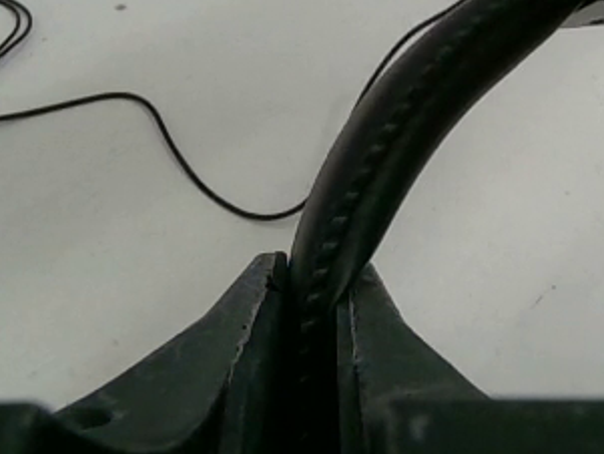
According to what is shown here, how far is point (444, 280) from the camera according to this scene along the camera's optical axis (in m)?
0.449

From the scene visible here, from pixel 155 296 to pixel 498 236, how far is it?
20.5cm

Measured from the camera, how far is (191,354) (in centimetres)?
10.1

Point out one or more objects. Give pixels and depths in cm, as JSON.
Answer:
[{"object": "headband", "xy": [400, 101], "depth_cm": 12.4}]

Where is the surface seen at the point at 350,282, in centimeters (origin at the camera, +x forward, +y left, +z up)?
(12.2, -0.8, -0.8)

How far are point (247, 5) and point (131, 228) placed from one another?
19.7 centimetres

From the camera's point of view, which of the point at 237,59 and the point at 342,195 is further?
the point at 237,59

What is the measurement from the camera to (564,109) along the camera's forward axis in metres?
0.539

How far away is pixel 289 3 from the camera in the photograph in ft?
1.814

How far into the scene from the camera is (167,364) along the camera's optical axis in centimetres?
9.7

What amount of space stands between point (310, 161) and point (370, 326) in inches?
14.72

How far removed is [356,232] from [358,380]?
3.6 cm

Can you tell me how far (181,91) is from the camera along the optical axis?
49.3cm

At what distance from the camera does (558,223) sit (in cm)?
48.4

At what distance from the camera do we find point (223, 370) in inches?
3.70

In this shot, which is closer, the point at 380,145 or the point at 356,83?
the point at 380,145

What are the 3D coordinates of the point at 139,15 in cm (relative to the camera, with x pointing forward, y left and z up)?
(52.3, 10.8, 14.1)

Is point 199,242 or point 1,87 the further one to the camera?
point 1,87
